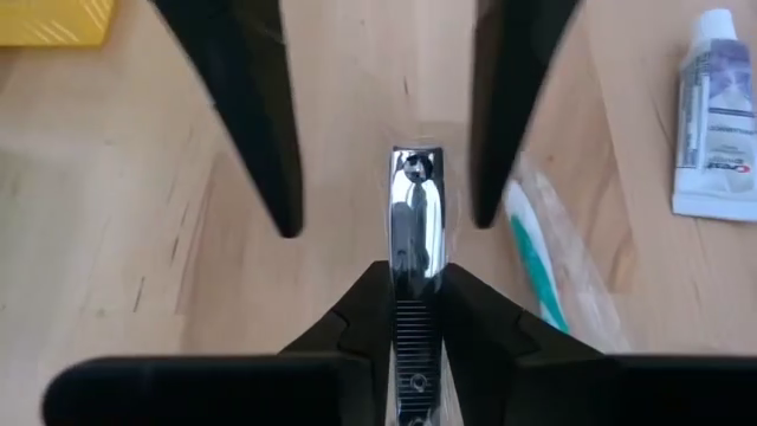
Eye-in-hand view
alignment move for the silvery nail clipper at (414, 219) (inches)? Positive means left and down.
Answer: [0.1, -0.9]
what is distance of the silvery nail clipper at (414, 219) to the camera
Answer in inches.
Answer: 3.6
